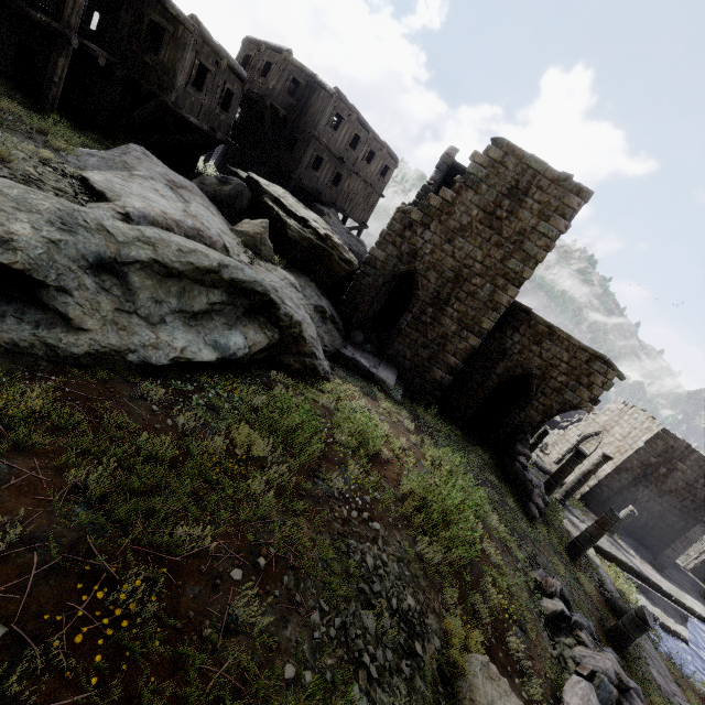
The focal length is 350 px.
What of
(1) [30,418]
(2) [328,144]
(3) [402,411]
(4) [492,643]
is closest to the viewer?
(1) [30,418]

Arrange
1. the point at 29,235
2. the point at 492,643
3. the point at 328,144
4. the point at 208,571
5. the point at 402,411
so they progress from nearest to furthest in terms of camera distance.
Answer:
the point at 208,571 < the point at 29,235 < the point at 492,643 < the point at 402,411 < the point at 328,144

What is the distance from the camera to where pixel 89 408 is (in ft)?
15.2

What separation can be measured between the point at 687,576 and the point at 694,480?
631cm

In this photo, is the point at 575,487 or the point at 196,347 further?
the point at 575,487

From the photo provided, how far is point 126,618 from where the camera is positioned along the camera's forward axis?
285 centimetres

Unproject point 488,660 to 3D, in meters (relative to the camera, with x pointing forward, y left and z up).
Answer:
(5.34, -2.06, -4.66)

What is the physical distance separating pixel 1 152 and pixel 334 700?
10140 mm

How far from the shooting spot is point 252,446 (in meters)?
5.67

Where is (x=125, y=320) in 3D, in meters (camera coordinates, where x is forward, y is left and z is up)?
(6.06, 3.91, 0.56)

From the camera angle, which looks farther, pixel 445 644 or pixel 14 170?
pixel 14 170

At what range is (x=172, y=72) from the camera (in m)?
13.5

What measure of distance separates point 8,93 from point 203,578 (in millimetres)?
17100

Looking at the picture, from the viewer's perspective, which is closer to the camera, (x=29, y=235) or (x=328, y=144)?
(x=29, y=235)

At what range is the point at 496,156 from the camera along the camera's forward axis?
43.8 feet

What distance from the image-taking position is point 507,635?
6.60 metres

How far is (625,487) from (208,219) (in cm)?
2826

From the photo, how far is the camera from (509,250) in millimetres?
13984

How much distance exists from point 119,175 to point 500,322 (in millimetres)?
14582

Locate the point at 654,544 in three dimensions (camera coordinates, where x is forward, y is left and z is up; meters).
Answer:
(23.53, -20.19, -12.83)

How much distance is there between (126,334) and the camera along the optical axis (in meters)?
5.99

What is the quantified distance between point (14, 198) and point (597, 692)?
45.1 feet

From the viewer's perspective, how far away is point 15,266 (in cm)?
462
